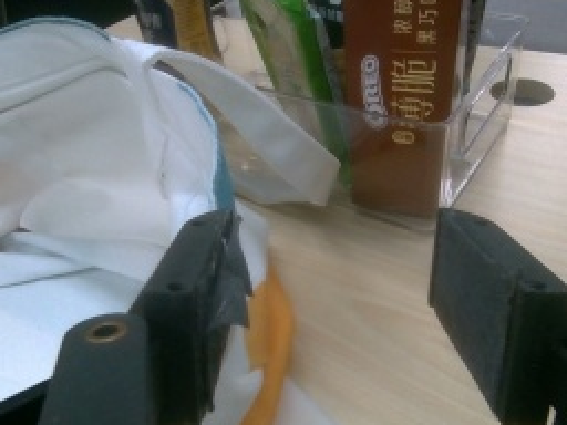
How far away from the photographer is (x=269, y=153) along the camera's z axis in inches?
8.62

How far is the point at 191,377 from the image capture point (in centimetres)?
7.4

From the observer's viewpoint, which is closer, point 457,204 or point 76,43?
point 76,43

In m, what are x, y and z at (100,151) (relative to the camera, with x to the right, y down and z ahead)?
(-0.120, -0.040, 0.319)

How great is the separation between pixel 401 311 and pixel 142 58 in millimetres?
173

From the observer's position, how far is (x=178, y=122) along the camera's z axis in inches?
7.16

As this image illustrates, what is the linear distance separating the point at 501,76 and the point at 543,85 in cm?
11.3

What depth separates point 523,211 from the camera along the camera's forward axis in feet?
0.958

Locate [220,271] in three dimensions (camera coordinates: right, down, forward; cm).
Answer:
(-1.1, 1.1, 8.7)

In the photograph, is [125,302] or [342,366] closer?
[342,366]

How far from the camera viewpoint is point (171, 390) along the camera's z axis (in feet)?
0.246

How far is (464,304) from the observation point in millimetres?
87

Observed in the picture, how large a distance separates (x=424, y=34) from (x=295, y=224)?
141mm

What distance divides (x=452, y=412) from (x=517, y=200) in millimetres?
152

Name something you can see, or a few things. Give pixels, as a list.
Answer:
- clear tray (483, 78)

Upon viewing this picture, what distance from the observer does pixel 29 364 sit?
9.93 inches

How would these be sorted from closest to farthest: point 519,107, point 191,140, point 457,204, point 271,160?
1. point 191,140
2. point 271,160
3. point 457,204
4. point 519,107

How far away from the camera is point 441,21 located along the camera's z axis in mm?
212
